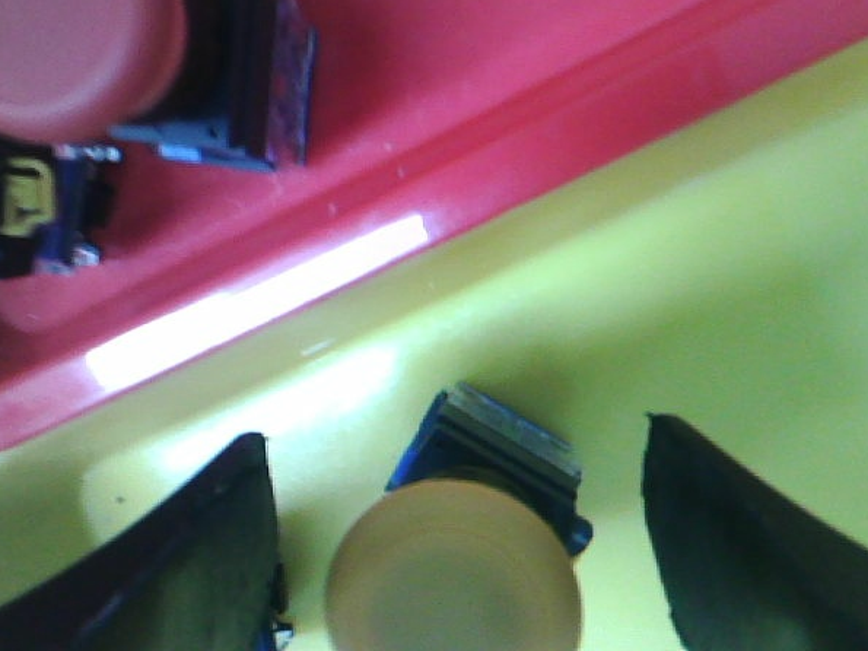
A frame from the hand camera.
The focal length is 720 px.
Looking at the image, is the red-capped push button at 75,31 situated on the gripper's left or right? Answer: Left.
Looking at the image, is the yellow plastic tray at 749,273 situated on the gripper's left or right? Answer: Right.
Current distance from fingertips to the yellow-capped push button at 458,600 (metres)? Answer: ~0.020 m.
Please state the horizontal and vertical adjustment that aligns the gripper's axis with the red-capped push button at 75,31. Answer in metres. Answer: Left by 0.054 m, up by 0.068 m.
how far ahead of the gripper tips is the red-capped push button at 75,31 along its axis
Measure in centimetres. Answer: ~0.6 cm.
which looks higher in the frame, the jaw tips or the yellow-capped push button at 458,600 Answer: The jaw tips.
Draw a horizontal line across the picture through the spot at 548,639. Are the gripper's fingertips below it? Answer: No.
